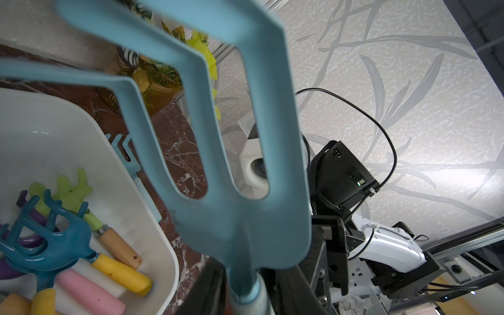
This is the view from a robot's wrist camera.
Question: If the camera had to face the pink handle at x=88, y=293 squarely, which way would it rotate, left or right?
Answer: left

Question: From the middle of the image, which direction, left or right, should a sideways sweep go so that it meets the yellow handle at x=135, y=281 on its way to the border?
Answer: left

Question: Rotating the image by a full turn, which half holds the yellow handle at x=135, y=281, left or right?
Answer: left

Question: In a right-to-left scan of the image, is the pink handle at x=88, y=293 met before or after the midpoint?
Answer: after

